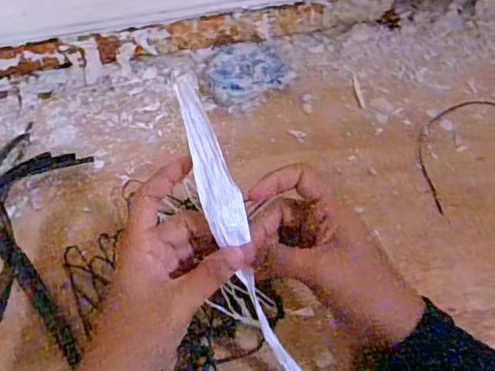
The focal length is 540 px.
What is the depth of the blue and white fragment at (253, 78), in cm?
57.3
